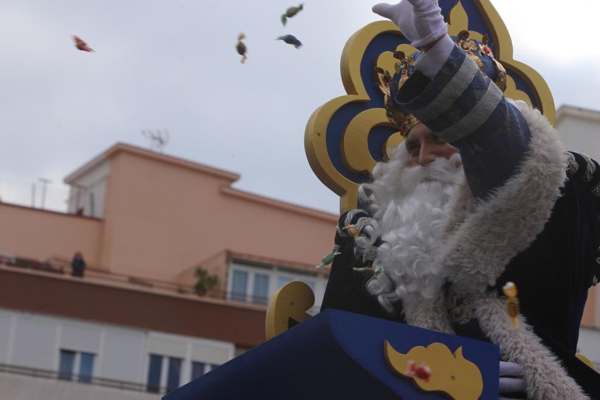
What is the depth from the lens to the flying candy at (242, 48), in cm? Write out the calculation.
Opposite edges: (240, 33), (243, 63)
Actual span parallel to the image plane ≈ 12.6 cm
Span in the image = √((243 − 240)² + (63 − 33)²) = 30 px
Focal length ≈ 1540 px
Distance from the camera = focal length × actual span / span in the image = 1540 × 12.6 / 30 = 646.8 cm
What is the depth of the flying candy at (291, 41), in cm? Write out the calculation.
Opposite edges: (278, 36), (301, 46)
Actual span parallel to the image plane ≈ 10.6 cm
Span in the image = √((301 − 278)² + (46 − 36)²) = 25 px
Distance from the camera = focal length × actual span / span in the image = 1540 × 10.6 / 25 = 653.0 cm
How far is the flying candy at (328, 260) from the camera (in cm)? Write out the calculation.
Opposite edges: (316, 267), (341, 253)
Actual span parallel to the image plane ≈ 11.2 cm
Span in the image = √((341 − 316)² + (267 − 253)²) = 29 px
Distance from the camera = focal length × actual span / span in the image = 1540 × 11.2 / 29 = 594.8 cm
